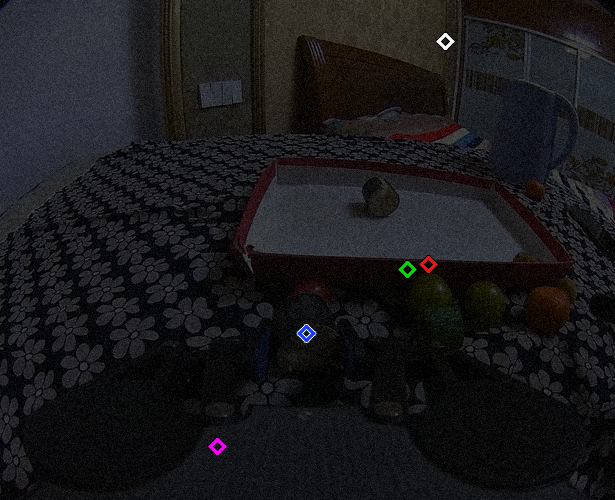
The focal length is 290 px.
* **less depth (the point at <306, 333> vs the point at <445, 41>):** The point at <306, 333>.
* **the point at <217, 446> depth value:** 4.7 centimetres.
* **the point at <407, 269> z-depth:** 19.4 centimetres.
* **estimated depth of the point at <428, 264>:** 19.0 centimetres.
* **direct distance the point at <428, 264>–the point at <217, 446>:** 18.0 centimetres.
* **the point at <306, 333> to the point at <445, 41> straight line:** 315.9 centimetres.
